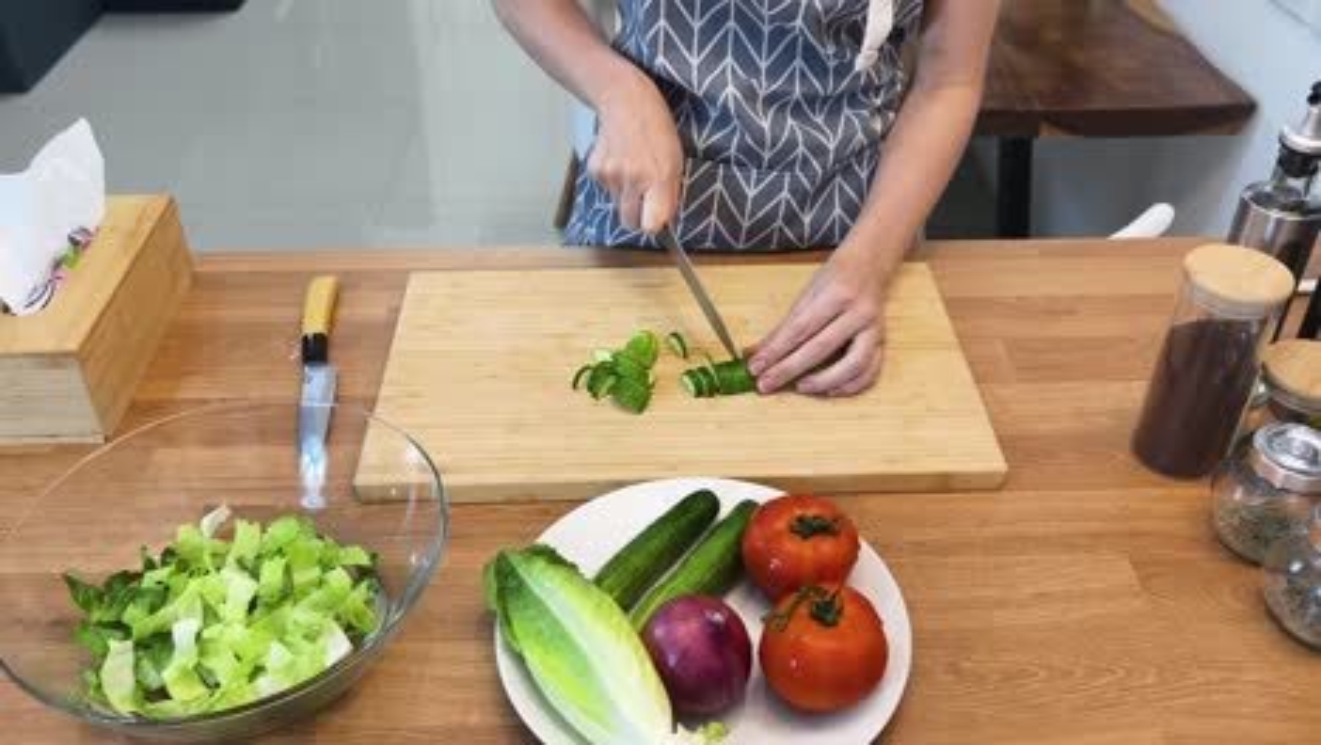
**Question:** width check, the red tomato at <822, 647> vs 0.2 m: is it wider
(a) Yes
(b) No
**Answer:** b

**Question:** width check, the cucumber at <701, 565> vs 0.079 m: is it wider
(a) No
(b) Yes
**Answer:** a

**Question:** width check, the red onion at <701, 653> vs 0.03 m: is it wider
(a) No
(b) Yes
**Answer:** b

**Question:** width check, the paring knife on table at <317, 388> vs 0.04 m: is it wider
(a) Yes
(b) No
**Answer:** b

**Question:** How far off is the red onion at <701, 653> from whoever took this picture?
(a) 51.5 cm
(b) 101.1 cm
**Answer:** b

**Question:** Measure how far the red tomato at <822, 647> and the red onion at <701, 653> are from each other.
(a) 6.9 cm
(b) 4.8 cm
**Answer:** a

